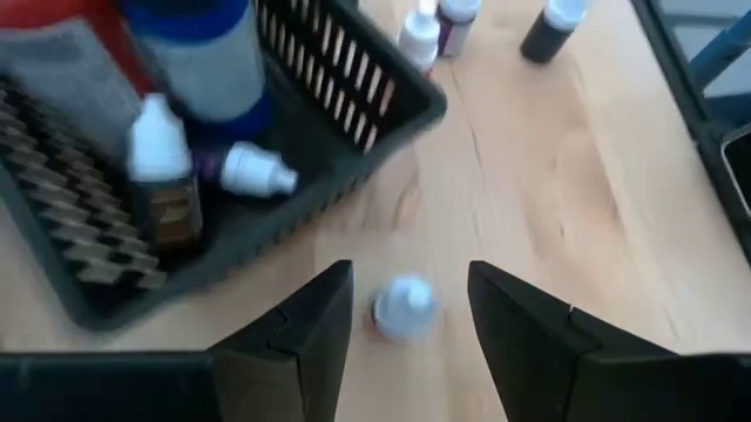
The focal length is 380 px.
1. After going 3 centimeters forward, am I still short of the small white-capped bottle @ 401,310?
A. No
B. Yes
A.
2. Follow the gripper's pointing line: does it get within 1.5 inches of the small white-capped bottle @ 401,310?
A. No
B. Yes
B.
